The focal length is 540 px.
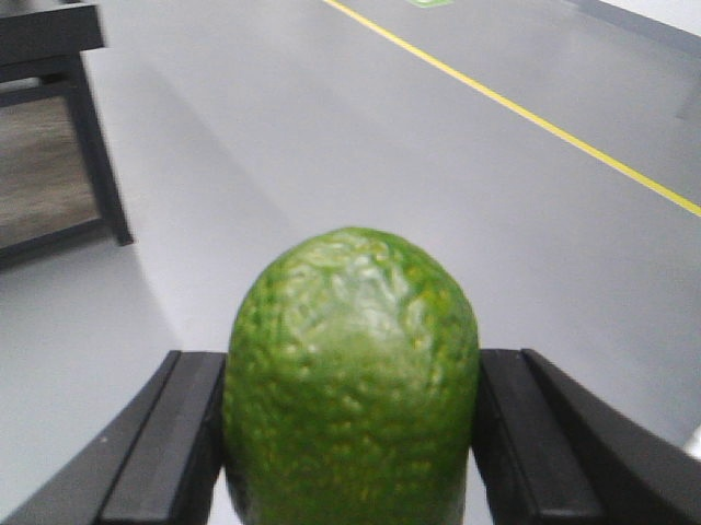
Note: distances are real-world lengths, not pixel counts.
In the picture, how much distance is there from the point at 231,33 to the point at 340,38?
24.30 inches

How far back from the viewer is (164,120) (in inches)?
90.55

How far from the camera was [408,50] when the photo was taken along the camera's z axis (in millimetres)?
3070

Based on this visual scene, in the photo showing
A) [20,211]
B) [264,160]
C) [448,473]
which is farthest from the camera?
[264,160]

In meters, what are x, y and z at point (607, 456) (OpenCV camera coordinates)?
(0.037, 0.031, 0.079)

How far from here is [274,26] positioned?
10.549 ft

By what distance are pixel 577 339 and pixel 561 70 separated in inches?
77.89

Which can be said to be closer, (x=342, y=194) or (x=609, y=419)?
(x=609, y=419)

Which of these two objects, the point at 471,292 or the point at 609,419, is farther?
the point at 471,292

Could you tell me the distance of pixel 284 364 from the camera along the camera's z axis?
3.83 inches

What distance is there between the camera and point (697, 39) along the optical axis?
3.214 meters

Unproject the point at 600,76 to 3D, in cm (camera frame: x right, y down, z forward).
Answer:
(135.0, -90.9, 294.4)

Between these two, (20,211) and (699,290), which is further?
(699,290)

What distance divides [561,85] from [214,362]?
306.0 cm

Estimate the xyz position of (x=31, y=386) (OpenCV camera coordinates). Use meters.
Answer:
(-0.765, 0.343, 1.311)

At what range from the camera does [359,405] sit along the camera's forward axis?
0.094 m

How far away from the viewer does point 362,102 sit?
2.555m

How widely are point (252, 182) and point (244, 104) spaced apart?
24.24 inches

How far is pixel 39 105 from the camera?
1.338m

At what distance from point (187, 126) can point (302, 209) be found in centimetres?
73.4

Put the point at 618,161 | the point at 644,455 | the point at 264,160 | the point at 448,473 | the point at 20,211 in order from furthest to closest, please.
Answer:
1. the point at 618,161
2. the point at 264,160
3. the point at 20,211
4. the point at 448,473
5. the point at 644,455

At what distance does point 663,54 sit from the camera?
3.244 m

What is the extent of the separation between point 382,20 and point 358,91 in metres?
1.052
